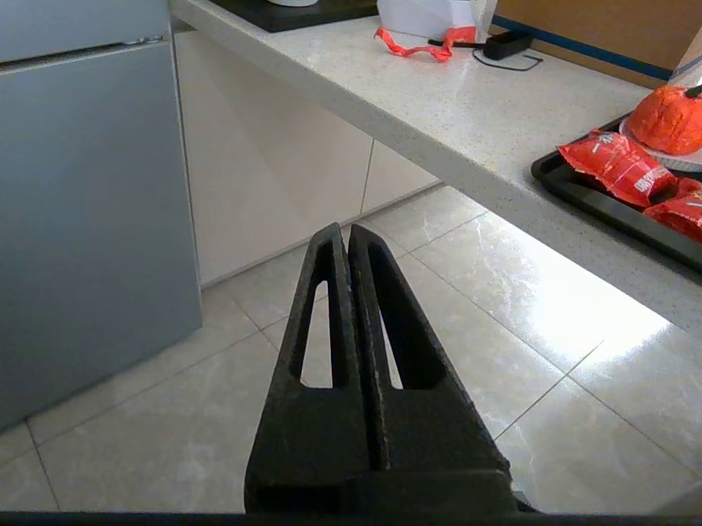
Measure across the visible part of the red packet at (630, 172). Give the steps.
Actual size ~ 7.9 cm
Opposite edges: (580, 139), (660, 193)
Size in pixels = sqrt((660 - 580)**2 + (193 - 139)**2) = 97 px
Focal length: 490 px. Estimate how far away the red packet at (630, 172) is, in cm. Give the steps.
Depth = focal length * actual size / size in pixels = 490 * 7.9 / 97 = 39.9 cm
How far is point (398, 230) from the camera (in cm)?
155.6
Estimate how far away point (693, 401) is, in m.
1.200
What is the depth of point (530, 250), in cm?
151.7
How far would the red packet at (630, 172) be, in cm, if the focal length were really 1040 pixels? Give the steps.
Depth = focal length * actual size / size in pixels = 1040 * 7.9 / 97 = 84.7 cm
